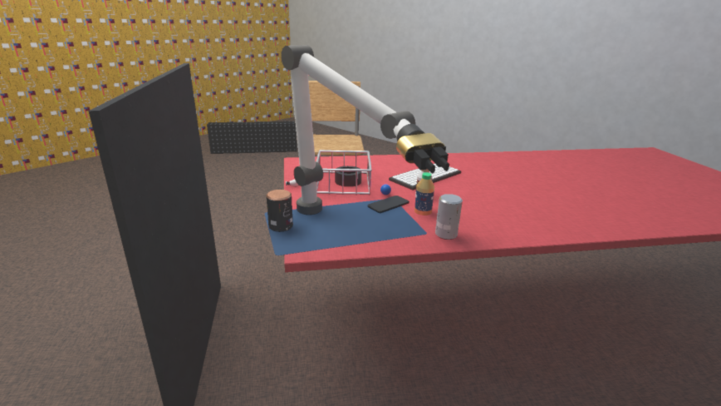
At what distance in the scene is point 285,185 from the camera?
5.064 ft

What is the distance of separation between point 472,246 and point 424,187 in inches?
9.93

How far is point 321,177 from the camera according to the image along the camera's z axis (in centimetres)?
130.5

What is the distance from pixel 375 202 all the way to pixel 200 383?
960 millimetres

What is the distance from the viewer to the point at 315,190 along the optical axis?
1.316 meters

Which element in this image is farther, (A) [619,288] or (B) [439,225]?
(A) [619,288]

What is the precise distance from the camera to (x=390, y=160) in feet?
6.053

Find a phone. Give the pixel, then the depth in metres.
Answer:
[388,204], 1.396 metres

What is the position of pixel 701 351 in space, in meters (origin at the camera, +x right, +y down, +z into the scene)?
(1.473, 0.640, 1.764)

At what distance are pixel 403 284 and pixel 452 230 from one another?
101.5 cm

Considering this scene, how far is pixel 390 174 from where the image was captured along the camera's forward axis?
168.9 cm

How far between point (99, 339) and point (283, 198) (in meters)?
1.204

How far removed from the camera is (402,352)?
5.599 ft

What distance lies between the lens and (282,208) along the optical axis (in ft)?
3.876

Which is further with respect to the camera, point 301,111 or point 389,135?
point 301,111

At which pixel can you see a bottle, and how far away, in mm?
[424,195], 1317 mm

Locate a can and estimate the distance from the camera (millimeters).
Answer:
[279, 210], 1181 millimeters

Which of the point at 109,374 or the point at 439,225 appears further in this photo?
the point at 109,374

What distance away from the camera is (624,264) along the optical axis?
7.828 feet

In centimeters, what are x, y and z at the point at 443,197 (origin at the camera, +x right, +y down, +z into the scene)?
(24.2, -1.6, 117.9)
